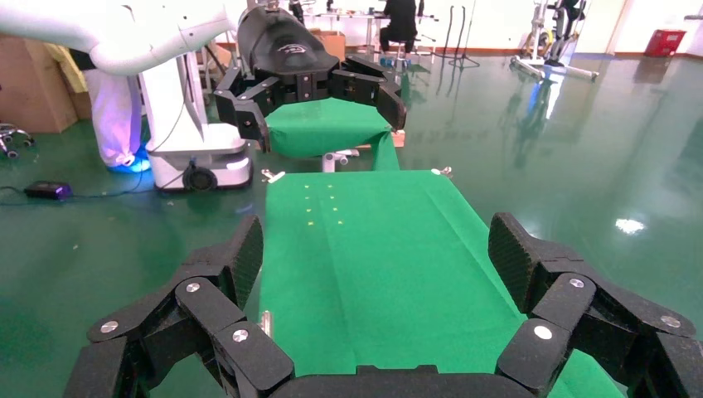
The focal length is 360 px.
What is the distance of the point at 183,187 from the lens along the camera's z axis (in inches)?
71.35

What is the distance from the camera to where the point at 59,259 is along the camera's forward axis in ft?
4.677

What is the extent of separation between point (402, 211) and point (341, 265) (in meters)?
0.251

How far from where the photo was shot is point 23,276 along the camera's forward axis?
135.2 centimetres

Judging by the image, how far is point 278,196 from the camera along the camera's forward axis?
980 millimetres

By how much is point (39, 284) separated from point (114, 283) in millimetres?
274

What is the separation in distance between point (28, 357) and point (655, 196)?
9.420 ft

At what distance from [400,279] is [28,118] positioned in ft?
9.302

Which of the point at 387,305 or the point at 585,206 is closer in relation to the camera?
the point at 387,305

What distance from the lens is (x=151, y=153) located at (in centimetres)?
165.2

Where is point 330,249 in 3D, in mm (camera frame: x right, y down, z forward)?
(-52, 104, 802)

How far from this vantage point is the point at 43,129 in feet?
7.842

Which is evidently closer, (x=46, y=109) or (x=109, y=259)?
(x=109, y=259)

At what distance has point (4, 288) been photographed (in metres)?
1.305

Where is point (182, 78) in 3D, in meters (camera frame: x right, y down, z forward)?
(-0.754, -0.549, 1.583)

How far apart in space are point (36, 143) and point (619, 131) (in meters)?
4.132

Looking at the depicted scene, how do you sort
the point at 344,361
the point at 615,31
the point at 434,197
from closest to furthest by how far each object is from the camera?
the point at 344,361 < the point at 434,197 < the point at 615,31

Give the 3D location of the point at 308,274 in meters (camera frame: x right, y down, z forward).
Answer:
(-0.092, 0.145, 0.737)

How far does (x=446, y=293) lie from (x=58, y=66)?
2.949m

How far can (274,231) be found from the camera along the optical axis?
848 mm

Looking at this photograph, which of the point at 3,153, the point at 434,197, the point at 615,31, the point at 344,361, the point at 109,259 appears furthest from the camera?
the point at 615,31

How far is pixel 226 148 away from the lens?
5.784 ft

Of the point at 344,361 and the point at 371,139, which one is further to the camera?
the point at 371,139
